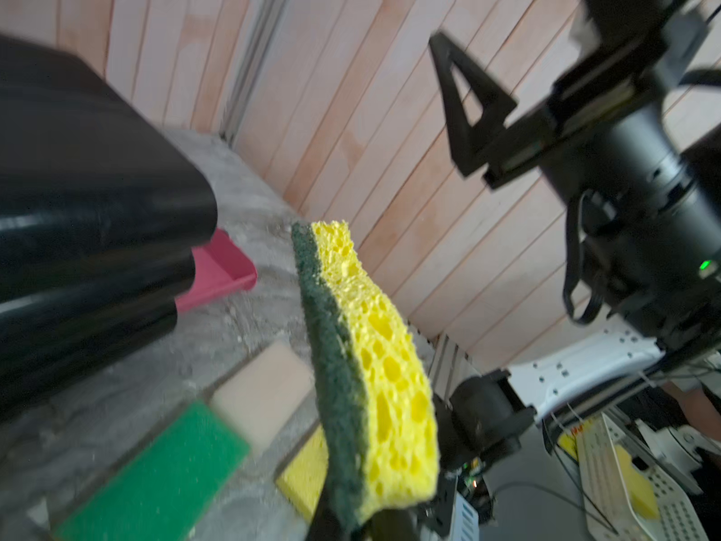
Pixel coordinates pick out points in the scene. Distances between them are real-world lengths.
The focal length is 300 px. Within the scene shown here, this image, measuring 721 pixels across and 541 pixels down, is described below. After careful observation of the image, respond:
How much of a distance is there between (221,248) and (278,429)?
0.239 meters

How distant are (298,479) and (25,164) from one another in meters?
0.291

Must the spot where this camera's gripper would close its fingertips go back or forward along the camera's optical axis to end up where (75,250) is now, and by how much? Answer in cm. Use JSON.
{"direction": "forward", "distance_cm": 7.0}

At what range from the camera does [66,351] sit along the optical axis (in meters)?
0.210

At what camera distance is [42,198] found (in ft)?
0.479

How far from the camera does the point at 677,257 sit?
0.167 metres

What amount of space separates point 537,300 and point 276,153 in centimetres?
68.6

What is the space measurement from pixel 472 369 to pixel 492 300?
0.150 meters

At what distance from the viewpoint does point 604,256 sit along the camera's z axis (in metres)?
0.198

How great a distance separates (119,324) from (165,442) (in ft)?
0.317

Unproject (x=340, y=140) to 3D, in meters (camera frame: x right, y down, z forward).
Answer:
(-0.046, -0.278, 0.705)

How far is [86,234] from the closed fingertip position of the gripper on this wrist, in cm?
18.0

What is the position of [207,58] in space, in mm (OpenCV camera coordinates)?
(-320, -416, 645)

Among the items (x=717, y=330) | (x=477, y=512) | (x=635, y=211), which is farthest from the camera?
(x=477, y=512)

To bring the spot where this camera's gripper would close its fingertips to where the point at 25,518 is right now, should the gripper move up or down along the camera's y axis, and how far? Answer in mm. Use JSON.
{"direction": "down", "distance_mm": 97}

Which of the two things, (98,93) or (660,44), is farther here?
(98,93)

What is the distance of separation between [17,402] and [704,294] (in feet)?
1.398

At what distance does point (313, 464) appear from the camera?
0.304 metres

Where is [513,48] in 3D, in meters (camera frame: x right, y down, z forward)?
(0.274, -0.369, 0.547)

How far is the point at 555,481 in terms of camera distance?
553 mm

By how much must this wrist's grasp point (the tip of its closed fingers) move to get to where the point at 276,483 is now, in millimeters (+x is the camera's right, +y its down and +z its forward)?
(-80, 139, 192)

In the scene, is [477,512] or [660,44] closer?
[660,44]

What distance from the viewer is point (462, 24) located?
566 millimetres

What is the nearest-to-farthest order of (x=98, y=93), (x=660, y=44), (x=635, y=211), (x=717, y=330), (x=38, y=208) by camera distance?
1. (x=660, y=44)
2. (x=38, y=208)
3. (x=635, y=211)
4. (x=717, y=330)
5. (x=98, y=93)

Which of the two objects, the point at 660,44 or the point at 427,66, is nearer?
the point at 660,44

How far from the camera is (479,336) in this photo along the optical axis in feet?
2.269

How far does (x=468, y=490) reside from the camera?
416mm
